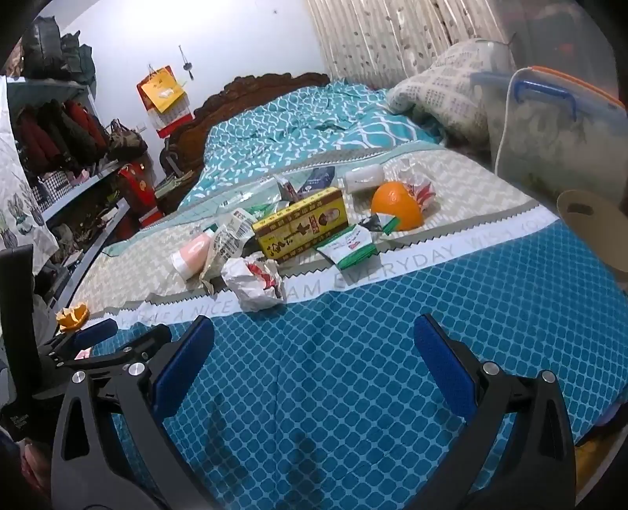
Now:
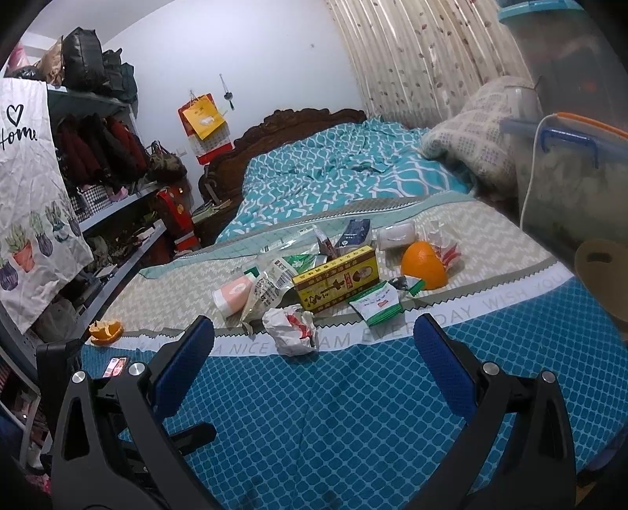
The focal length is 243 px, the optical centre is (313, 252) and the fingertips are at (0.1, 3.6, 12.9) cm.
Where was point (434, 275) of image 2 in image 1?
[408, 214]
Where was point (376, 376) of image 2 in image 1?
[354, 326]
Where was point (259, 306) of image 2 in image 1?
[218, 261]
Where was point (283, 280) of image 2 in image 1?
[242, 230]
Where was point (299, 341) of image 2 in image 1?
[263, 292]
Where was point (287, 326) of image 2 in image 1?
[248, 276]
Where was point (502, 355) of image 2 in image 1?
[495, 295]
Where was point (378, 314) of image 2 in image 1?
[350, 255]
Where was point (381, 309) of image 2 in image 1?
[353, 250]
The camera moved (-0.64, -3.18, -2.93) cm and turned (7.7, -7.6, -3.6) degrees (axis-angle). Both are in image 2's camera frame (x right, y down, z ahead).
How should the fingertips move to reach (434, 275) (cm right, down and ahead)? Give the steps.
Same point in image 1: (408, 214)
Lens distortion: too large to triangulate
Estimated depth ≈ 29.6 cm
Right of the camera ≈ 16.2 cm
Down from the camera ≈ 3.1 cm
From the fingertips = (right, down, depth) - fingertips = (16.2, 3.1, 29.6) - (0.1, 3.6, 12.9) = (16.1, -0.5, 16.7) cm
Would closing now pinch that exact spot? no
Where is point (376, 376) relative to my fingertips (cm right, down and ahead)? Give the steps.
Same point in image 1: (354, 326)
Lens distortion: too large to triangulate
Estimated depth ≈ 21.6 cm
Right of the camera ≈ 6.3 cm
Down from the camera ≈ 12.6 cm
From the fingertips = (right, down, depth) - fingertips = (6.3, 12.6, 21.6) - (0.1, 3.6, 12.9) = (6.2, 9.0, 8.7) cm
Would closing now pinch that exact spot? no
